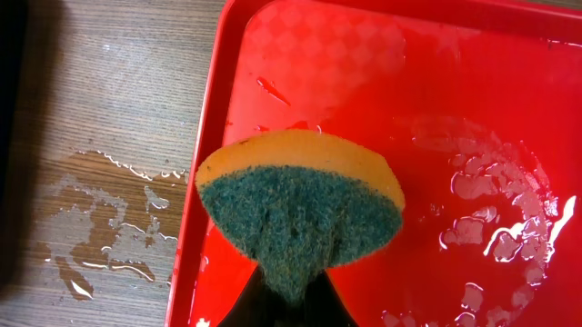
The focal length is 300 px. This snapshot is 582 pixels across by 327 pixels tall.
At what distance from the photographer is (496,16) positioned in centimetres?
19.1

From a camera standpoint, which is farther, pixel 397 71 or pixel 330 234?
pixel 397 71

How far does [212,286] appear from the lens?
8.32 inches

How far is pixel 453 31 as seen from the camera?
200mm

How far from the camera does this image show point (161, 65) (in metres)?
0.21

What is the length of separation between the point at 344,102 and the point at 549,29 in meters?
0.14

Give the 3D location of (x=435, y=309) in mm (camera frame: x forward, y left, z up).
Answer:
(205, -101, -101)

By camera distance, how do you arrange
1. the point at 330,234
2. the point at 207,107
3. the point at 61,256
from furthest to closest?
the point at 61,256 → the point at 207,107 → the point at 330,234

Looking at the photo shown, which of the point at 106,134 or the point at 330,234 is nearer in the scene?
the point at 330,234

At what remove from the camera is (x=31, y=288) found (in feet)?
0.72

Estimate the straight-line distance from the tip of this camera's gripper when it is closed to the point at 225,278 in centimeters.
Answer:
13.3

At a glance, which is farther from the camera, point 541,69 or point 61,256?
point 61,256

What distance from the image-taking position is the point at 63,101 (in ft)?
0.71

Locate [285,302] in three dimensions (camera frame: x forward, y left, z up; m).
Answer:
(0.066, 0.001, -0.031)

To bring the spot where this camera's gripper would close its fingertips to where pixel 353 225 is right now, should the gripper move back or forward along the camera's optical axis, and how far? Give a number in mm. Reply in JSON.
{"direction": "back", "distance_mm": 20}

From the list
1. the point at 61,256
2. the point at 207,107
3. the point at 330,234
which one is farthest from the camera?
the point at 61,256

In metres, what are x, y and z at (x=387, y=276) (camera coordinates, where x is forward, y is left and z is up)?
(0.206, -0.067, -0.079)

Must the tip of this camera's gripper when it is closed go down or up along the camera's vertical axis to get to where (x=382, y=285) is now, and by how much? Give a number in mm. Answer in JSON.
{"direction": "down", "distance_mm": 51}

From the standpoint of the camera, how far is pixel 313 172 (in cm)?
7.2

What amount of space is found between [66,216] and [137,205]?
56 millimetres

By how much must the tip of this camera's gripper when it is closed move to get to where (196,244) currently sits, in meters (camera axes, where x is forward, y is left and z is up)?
(0.112, 0.066, -0.023)

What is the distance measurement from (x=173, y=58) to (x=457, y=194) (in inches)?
8.76

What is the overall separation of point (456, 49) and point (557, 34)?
2.52 inches

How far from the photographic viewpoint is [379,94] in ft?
0.67

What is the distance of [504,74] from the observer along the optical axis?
0.20m

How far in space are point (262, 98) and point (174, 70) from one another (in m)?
0.07

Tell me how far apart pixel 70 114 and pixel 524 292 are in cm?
34.8
